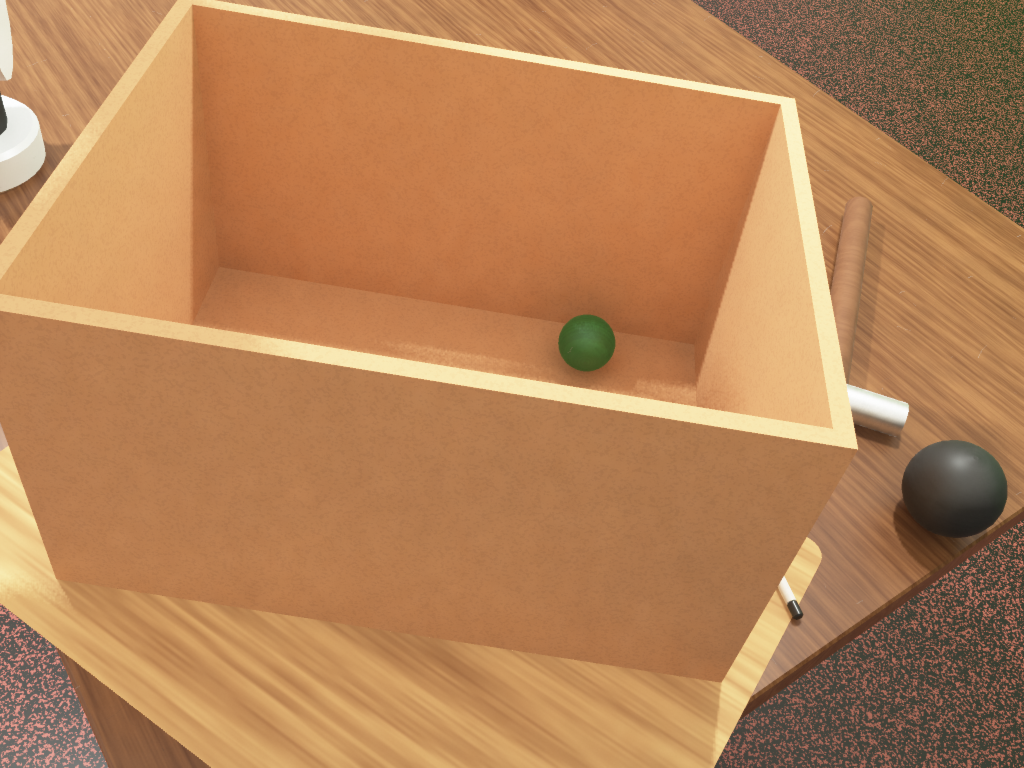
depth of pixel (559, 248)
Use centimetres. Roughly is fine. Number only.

75

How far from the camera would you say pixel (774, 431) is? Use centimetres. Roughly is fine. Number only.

45

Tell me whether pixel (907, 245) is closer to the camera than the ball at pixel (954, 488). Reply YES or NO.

NO

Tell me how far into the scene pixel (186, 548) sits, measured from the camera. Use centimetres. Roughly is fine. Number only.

56

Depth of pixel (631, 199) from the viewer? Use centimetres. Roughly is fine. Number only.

72

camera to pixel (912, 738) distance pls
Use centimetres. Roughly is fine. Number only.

139

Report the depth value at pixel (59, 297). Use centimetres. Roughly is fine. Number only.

52

